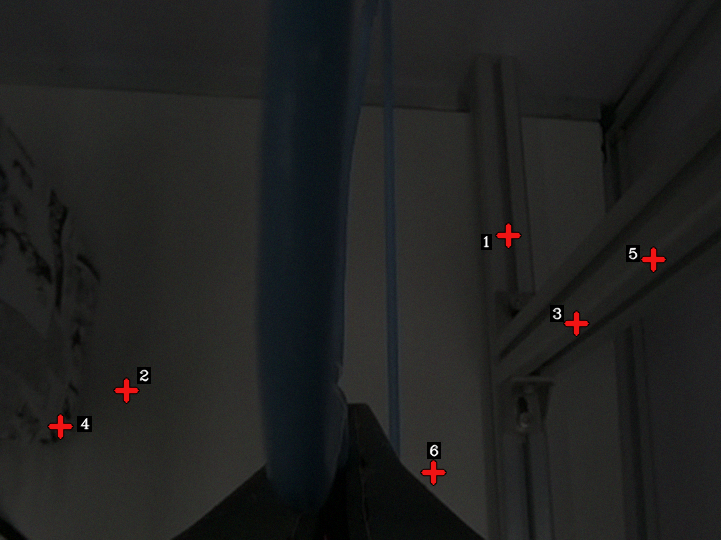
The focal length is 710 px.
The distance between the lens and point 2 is 585 millimeters.
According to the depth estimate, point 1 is 623 millimeters from the camera.
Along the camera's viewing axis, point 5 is 305 millimeters out.
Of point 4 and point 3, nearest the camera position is point 3.
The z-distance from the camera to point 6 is 577 millimeters.
